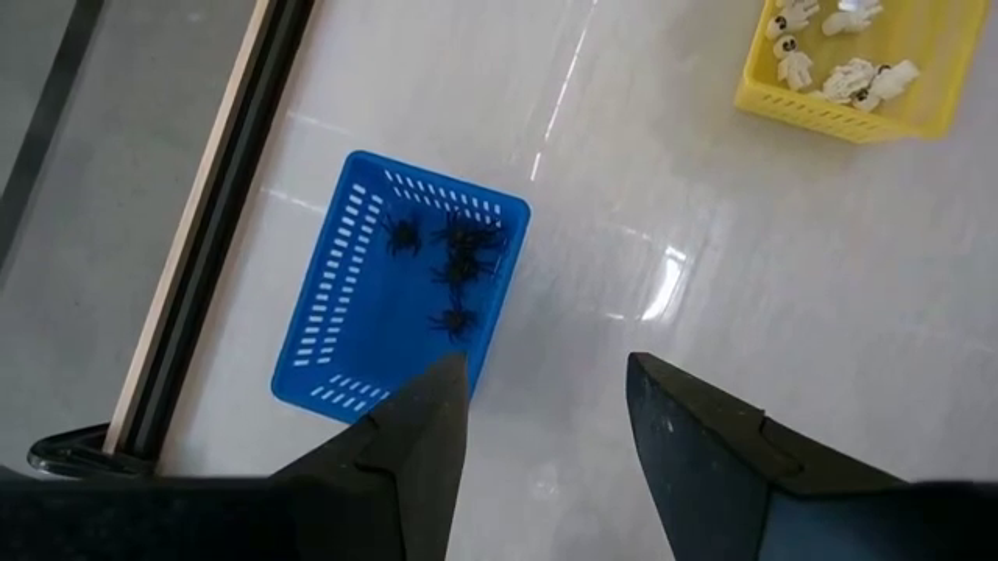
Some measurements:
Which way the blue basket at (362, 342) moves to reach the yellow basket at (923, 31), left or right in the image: right.
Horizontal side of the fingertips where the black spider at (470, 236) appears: left
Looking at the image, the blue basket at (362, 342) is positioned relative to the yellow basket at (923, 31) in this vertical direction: down.
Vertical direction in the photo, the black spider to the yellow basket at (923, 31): up.
